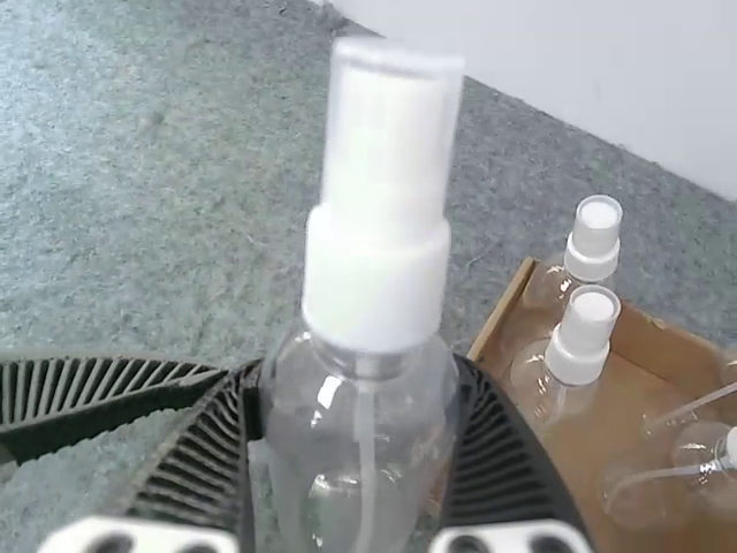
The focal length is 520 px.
(1) Is the surface at (27, 245) farther from the camera than the bottle at (366, 347), or is it the other way around?
Solution: the surface at (27, 245)
(2) depth from camera for the surface at (698, 249)
(in millimetres)
Solution: 472 mm
(3) Is the surface at (245, 27) farther from the camera than the surface at (109, 286)? True or false?
Solution: true
(4) If you measured straight from the surface at (109, 286) to the bottle at (366, 347) with a ruler, what would you get in millimetres?
Solution: 381 mm
